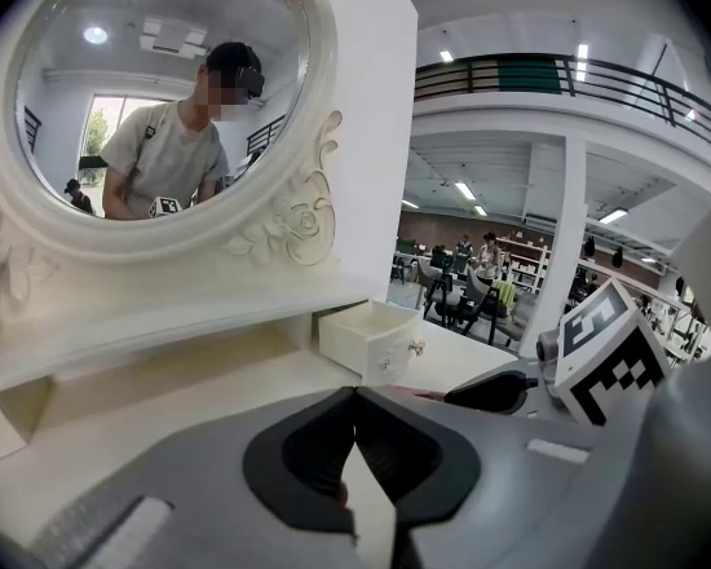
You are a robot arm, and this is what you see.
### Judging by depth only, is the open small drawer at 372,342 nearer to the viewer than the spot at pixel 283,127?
Yep

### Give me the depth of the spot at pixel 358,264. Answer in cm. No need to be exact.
52 centimeters

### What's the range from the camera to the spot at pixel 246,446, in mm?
45 millimeters

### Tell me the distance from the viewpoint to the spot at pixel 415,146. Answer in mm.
2646 millimeters

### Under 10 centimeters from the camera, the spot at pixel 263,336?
Nope

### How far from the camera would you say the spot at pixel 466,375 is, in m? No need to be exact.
0.27 meters

